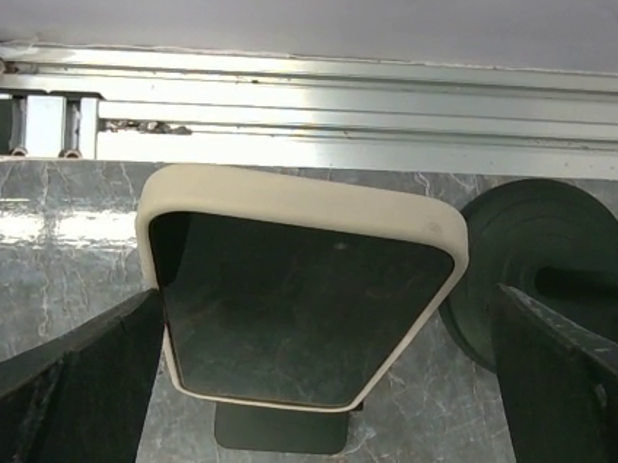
Find the distance between the stem at (601, 290) and the camera. A rough figure will do.
Answer: Roughly 23 centimeters from the viewpoint.
From where the camera sits, does pixel (190, 12) lie nearer than the phone at (295, 299)? (yes/no)
Answer: no
what is distance of pixel (222, 9) to the camera
A rough figure will do.
Answer: 30 centimeters from the camera.
Is it pixel (162, 332) or pixel (337, 385) that's farther from the camera?
Answer: Pixel (337, 385) sits farther back.
does the camera sit more than 40 centimeters from pixel (196, 283)
(yes/no)
Answer: no
Pixel (337, 385) to the stem at (601, 290), how far? A rough figure will do.
Answer: It's about 12 centimeters.
Depth estimate for pixel (500, 456), please. A rough figure will do.
Answer: Close to 31 centimeters.
In this picture, how far from the camera is pixel (486, 367)? A rough figure will do.
Answer: About 31 centimeters from the camera.
